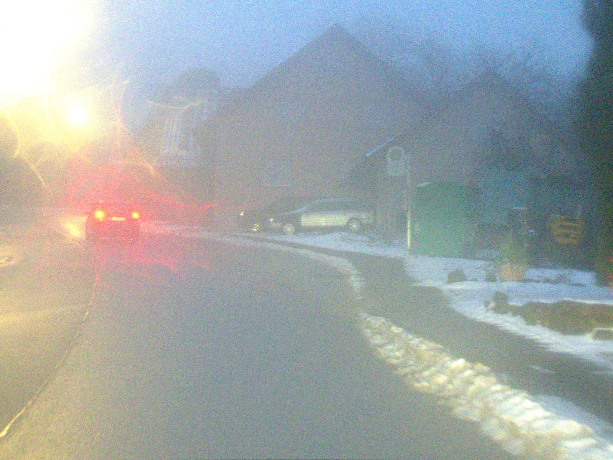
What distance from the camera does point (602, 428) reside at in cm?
869

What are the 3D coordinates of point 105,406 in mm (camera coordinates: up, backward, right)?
(-1356, -10109, -1549)

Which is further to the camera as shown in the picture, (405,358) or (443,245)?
(443,245)

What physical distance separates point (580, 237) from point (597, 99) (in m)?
8.02

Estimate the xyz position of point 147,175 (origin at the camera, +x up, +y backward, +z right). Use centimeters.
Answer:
(293, -7111, -864)

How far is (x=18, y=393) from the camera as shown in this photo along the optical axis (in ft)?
35.1

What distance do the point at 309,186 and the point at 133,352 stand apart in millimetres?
45774

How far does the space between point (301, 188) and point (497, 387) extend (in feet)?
162

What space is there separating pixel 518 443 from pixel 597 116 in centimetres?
1518

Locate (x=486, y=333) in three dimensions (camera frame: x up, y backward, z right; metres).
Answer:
(-1.22, -15.58, 2.13)

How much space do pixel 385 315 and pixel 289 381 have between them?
5.75 metres

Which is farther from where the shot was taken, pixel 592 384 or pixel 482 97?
pixel 482 97

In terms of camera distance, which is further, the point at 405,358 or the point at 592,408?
the point at 405,358

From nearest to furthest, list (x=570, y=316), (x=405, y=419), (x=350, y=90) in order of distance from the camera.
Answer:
1. (x=405, y=419)
2. (x=570, y=316)
3. (x=350, y=90)

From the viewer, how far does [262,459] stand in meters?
8.07

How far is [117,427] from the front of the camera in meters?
9.22

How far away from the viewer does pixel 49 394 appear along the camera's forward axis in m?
10.7

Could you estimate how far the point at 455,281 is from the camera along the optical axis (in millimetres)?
23601

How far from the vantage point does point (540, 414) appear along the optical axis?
29.0 ft

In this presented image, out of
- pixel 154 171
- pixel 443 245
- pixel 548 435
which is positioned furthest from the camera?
pixel 154 171

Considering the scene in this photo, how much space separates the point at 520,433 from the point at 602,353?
513cm

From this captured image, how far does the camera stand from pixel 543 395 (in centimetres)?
963

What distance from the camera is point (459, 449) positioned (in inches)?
334
